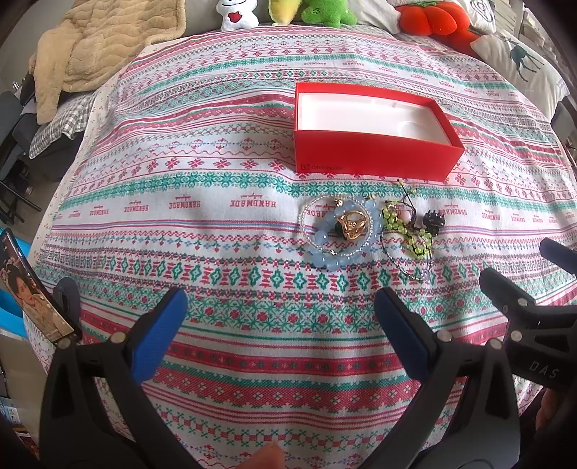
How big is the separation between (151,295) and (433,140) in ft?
1.087

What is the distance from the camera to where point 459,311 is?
0.136m

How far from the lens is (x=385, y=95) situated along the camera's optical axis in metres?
0.211

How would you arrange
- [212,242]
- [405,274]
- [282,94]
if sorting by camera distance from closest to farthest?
[405,274]
[212,242]
[282,94]

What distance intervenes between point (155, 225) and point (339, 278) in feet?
0.608

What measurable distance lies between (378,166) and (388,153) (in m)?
0.021

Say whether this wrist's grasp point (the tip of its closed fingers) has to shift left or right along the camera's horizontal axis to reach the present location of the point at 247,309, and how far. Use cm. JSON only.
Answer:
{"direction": "left", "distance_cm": 2.4}

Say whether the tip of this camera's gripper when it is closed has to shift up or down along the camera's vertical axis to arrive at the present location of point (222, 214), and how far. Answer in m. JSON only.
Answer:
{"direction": "up", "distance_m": 0.047}

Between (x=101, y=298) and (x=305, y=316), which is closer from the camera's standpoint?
(x=305, y=316)

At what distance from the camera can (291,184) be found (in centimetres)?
22.1

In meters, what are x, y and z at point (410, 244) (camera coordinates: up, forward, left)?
(-0.016, 0.181, -0.122)

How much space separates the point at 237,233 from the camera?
0.197 m

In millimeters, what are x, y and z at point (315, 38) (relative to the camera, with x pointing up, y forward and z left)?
(397, 335, -76)

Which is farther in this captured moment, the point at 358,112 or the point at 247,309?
the point at 358,112

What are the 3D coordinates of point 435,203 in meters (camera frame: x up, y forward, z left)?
(0.026, 0.195, -0.168)

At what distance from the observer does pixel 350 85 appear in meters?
0.211

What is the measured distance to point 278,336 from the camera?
0.149 m

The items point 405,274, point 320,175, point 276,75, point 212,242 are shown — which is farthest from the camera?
point 276,75

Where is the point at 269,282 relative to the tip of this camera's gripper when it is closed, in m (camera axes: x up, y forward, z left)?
(-0.008, 0.040, 0.007)

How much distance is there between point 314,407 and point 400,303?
10.9cm

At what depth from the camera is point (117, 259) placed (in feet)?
0.632

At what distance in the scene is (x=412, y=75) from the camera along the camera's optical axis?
0.997ft

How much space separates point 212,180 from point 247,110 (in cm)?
12.5

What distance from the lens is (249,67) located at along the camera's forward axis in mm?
338

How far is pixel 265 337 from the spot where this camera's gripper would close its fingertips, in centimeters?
5.1

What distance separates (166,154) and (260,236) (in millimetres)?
152

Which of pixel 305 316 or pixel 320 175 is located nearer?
pixel 305 316
